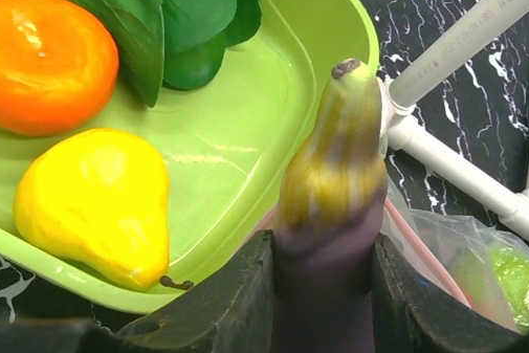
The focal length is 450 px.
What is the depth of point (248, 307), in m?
0.096
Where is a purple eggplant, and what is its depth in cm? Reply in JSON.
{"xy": [325, 312], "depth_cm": 13.0}
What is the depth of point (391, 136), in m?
0.387
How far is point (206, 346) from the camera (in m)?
0.065
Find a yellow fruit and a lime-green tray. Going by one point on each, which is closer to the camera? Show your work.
Yellow fruit: pixel (98, 202), depth ≈ 21.2 cm
Lime-green tray: pixel (241, 145), depth ≈ 33.5 cm
Compare the depths: 21.2 < 33.5
Closer to the camera: yellow fruit
